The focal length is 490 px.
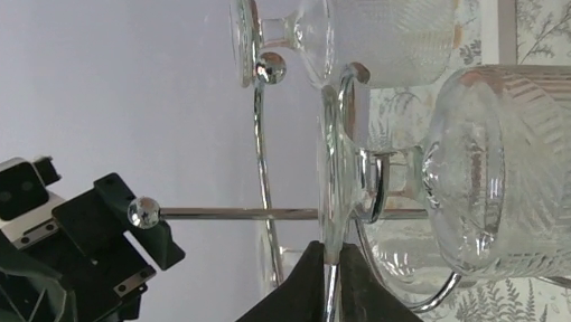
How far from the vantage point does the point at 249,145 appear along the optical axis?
0.841 meters

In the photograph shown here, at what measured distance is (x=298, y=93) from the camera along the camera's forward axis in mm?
844

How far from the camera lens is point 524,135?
0.152 metres

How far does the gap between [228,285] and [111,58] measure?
0.418 metres

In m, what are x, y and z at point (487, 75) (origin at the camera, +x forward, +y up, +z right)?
(0.162, 0.030, 0.070)

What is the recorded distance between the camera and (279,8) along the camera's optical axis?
834 millimetres

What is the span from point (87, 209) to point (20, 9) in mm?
499

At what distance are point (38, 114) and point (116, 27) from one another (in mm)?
181

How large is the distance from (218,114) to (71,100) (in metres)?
0.226

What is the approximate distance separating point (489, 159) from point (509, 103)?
0.067 feet

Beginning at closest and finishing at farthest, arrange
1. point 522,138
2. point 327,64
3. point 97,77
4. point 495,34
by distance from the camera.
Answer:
point 522,138 → point 327,64 → point 495,34 → point 97,77

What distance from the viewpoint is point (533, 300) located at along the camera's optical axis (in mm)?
395

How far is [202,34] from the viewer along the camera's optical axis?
0.819 m

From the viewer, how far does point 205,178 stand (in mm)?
834

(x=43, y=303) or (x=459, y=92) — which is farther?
(x=43, y=303)

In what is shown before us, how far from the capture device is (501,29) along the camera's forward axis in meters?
0.433

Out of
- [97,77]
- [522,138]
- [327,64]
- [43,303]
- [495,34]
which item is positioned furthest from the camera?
[97,77]

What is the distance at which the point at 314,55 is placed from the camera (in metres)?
0.265

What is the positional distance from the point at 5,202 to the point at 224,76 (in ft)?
1.530

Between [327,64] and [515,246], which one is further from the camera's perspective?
[327,64]

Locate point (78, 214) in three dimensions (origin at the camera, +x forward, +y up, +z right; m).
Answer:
(0.421, -0.045, -0.171)

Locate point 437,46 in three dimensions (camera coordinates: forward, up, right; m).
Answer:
(0.270, 0.065, 0.086)

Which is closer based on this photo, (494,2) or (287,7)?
(494,2)
